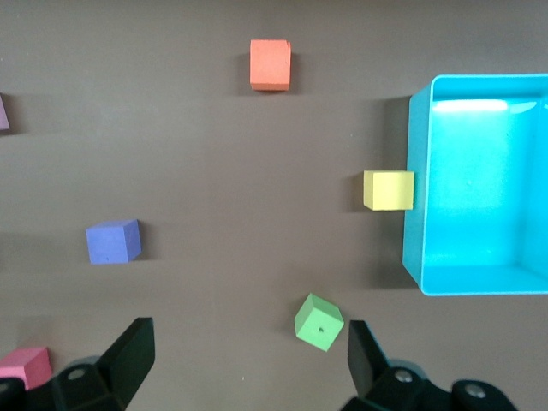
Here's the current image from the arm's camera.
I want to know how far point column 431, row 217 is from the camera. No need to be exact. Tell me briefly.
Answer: 587 millimeters.
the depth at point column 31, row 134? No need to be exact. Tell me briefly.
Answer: The camera is 562 millimeters from point column 31, row 134.
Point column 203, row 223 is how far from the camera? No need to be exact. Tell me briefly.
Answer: Estimated at 589 millimeters.
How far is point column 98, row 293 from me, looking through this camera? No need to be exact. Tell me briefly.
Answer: Somewhere near 610 millimeters.
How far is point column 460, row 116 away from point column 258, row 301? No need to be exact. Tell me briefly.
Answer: I'd say 481 millimeters.
